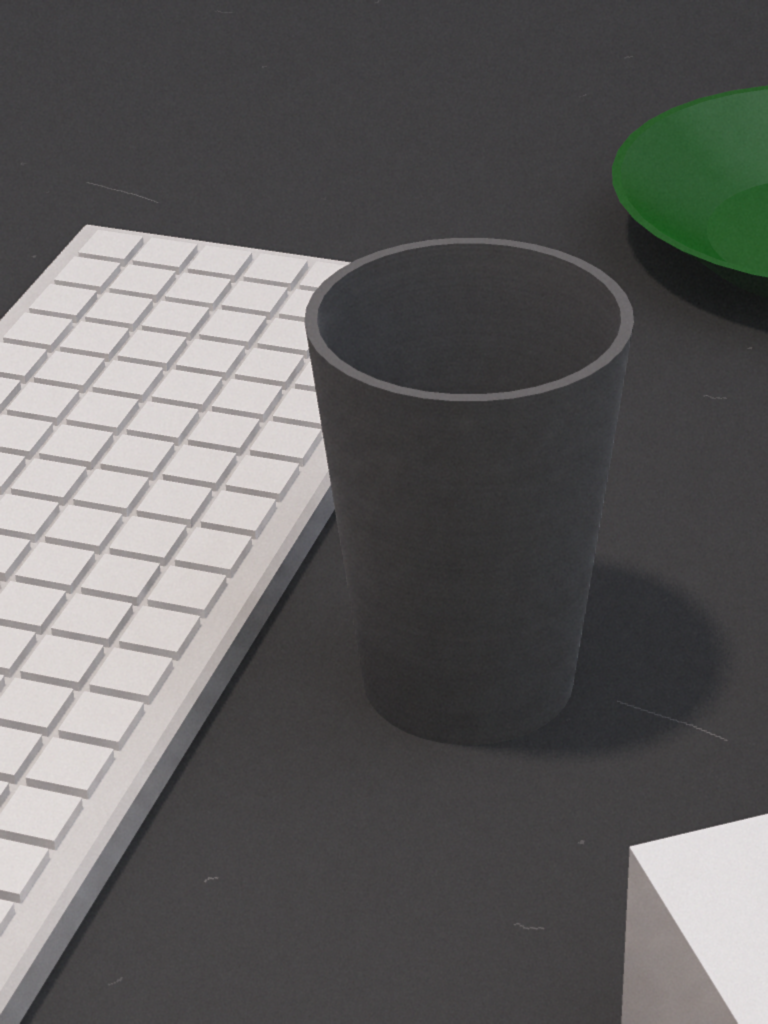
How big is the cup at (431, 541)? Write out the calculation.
Physical size ~ 12.5 cm
Opposite edges: (401, 728), (482, 238)
Apparent size = sqrt((482 - 401)**2 + (728 - 238)**2) = 497 px
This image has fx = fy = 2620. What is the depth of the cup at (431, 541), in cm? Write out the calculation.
Depth = focal length * physical size / apparent size = 2620 * 12.5 / 497 = 65.9 cm
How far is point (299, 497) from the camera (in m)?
0.730
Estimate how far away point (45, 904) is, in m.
0.593
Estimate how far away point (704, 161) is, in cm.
90.2
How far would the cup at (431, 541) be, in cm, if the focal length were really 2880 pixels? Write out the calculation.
Depth = focal length * physical size / apparent size = 2880 * 12.5 / 497 = 72.4 cm
